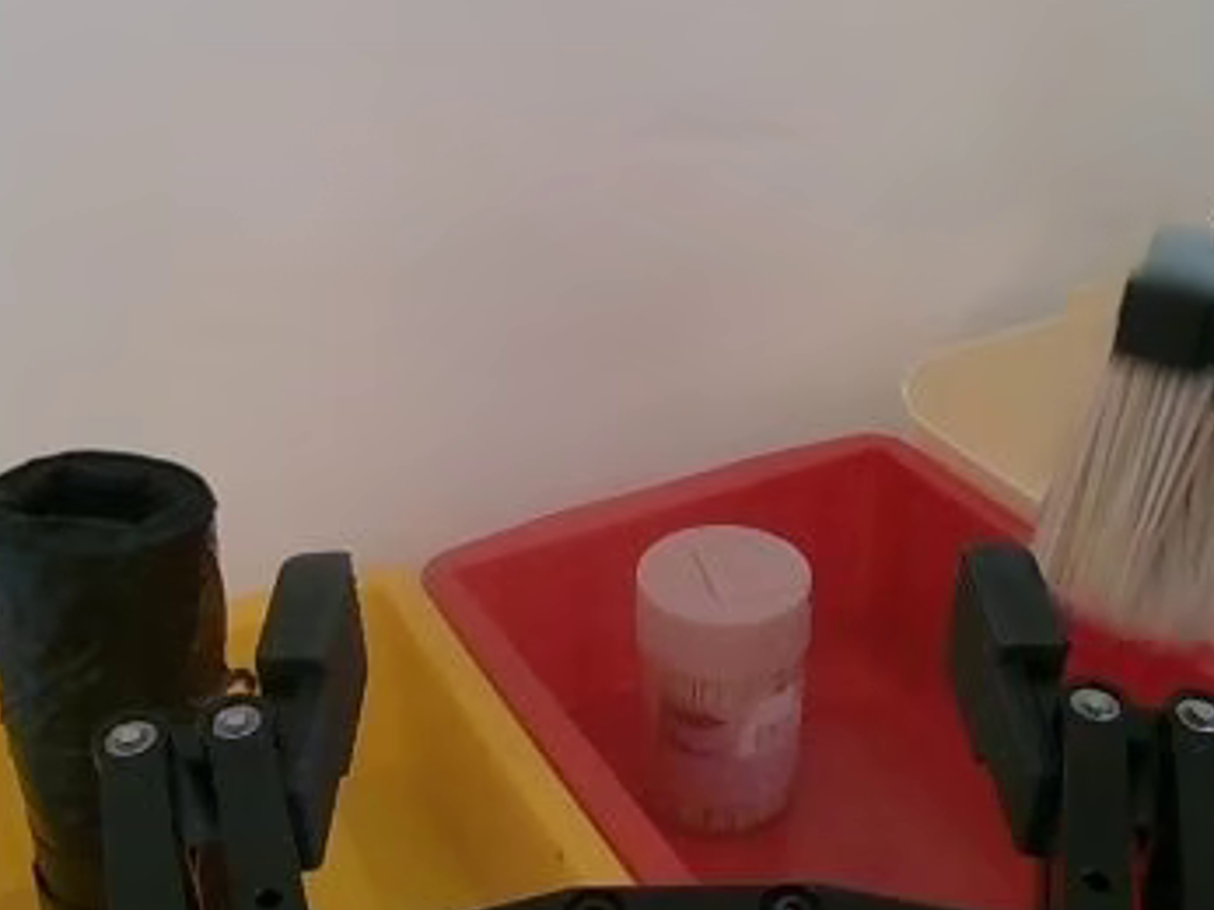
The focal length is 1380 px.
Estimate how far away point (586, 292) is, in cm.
52.2
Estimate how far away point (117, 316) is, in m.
0.436
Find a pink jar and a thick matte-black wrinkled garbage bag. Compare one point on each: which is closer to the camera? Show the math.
Pink jar: at (725, 593), depth ≈ 39.8 cm
Thick matte-black wrinkled garbage bag: at (96, 561), depth ≈ 26.5 cm
Depths: 26.5 < 39.8
Closer to the camera: thick matte-black wrinkled garbage bag
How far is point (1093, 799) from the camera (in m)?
0.140
